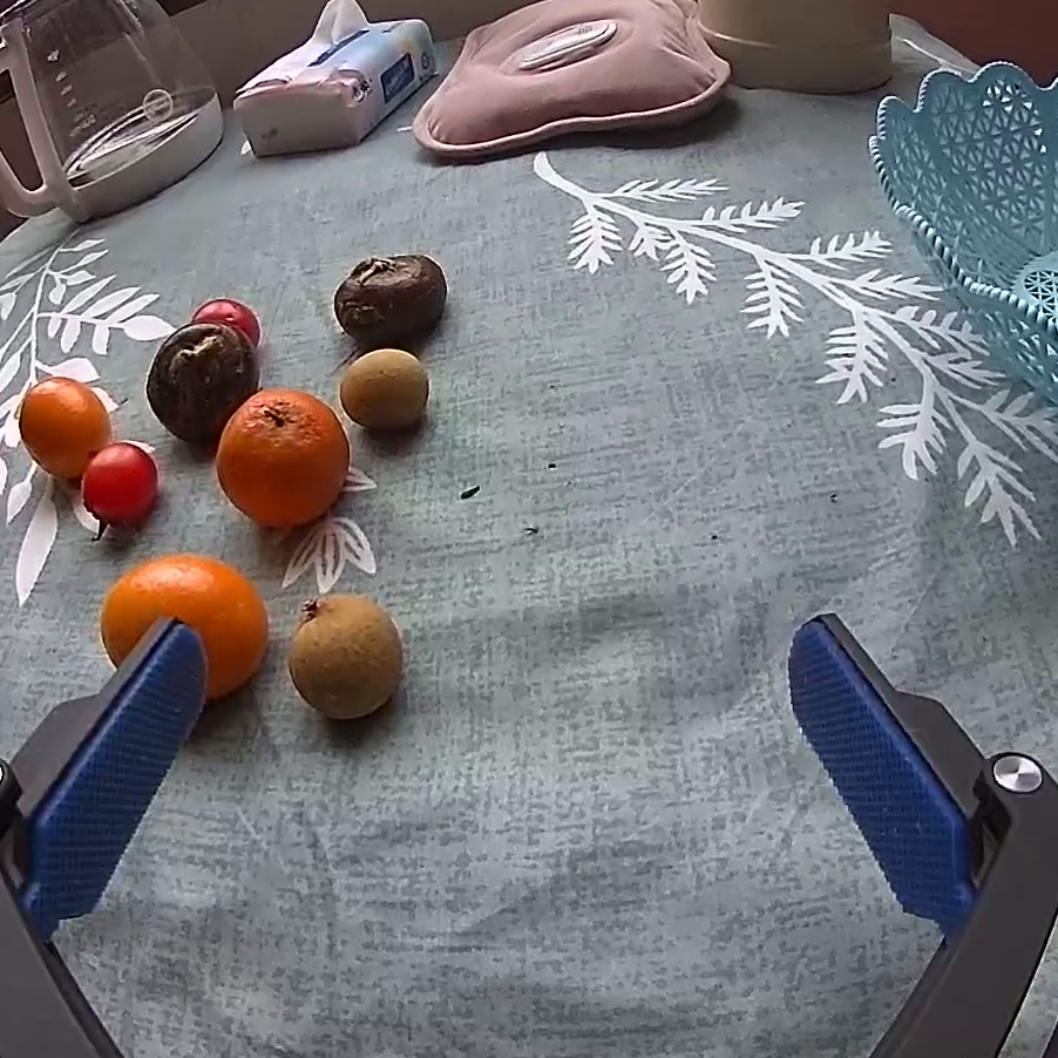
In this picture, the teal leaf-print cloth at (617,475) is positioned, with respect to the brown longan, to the right.
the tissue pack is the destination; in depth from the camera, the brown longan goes farther
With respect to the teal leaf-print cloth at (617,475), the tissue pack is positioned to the left in the frame.
